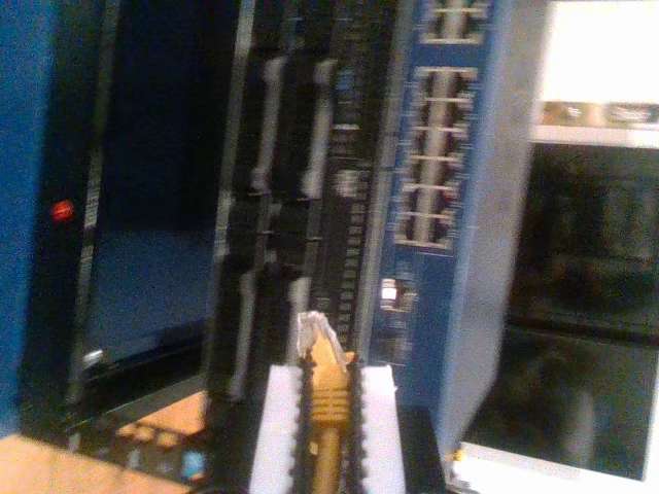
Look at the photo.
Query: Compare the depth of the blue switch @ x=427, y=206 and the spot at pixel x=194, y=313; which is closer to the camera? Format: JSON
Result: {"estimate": "blue switch @ x=427, y=206"}
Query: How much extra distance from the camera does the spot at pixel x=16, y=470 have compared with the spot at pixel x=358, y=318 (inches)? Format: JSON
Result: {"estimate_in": 2.1}
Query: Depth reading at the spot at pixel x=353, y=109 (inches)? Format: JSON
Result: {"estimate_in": 12.3}
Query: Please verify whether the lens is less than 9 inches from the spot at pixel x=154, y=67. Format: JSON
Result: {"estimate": false}
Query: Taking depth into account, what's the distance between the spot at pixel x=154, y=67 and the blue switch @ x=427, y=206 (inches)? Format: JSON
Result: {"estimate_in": 8.8}
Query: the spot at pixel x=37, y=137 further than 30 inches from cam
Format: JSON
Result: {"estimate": false}
